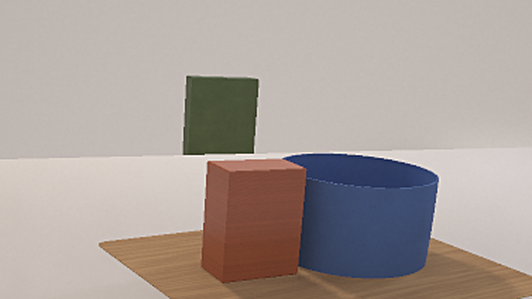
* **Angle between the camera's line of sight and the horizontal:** 10 degrees
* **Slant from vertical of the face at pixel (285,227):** 0 degrees
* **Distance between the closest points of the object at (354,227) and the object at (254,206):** 0.7 cm
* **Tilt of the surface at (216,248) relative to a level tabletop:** 90 degrees
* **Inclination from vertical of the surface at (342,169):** 0 degrees
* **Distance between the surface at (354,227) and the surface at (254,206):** 7.6 cm
